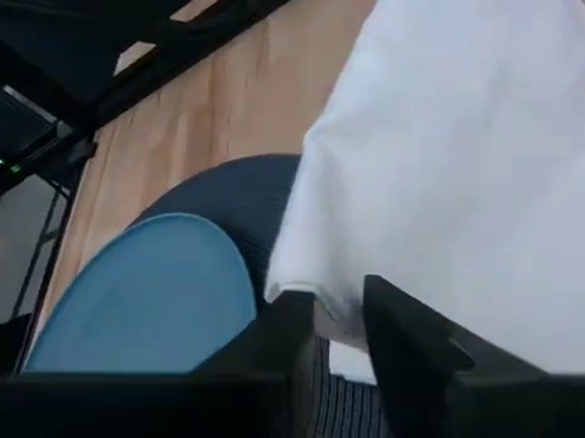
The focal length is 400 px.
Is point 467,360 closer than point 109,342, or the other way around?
point 467,360

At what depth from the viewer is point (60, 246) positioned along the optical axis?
488 mm

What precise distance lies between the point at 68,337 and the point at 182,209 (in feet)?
0.521

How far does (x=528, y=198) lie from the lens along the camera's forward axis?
0.174 m

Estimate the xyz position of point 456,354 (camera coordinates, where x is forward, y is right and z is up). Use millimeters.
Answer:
(62, 26, -22)

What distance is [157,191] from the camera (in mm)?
419

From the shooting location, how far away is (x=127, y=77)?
1.901 feet

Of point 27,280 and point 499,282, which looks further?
point 27,280

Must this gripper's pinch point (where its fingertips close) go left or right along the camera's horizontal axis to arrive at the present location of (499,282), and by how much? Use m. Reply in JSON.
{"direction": "right", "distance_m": 0.073}

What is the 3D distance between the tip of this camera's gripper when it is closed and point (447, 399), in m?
0.053

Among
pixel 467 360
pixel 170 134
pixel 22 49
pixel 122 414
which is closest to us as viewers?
pixel 122 414

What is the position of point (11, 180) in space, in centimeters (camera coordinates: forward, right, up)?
(69.4, -49.3, 6.7)

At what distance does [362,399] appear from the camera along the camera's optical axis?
20.3 cm

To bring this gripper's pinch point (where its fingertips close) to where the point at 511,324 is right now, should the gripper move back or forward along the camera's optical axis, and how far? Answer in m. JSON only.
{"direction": "forward", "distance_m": 0.047}

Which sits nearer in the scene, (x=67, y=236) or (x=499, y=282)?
(x=499, y=282)

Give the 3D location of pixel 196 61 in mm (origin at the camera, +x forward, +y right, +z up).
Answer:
(513, -124, 205)

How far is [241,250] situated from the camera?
1.003ft

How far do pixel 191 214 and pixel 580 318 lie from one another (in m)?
0.274

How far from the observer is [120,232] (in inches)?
16.61

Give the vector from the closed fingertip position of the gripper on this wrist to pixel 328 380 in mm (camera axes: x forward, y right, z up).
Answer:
(109, 8, -71)

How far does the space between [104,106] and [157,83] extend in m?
0.106

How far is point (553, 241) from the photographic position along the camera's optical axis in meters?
0.168

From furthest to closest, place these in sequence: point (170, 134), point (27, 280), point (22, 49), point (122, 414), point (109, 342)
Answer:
point (27, 280)
point (22, 49)
point (170, 134)
point (109, 342)
point (122, 414)

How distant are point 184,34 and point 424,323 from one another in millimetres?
515

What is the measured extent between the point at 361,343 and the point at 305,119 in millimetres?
258

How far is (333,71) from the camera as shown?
1.150 ft

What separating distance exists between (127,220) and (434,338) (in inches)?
16.19
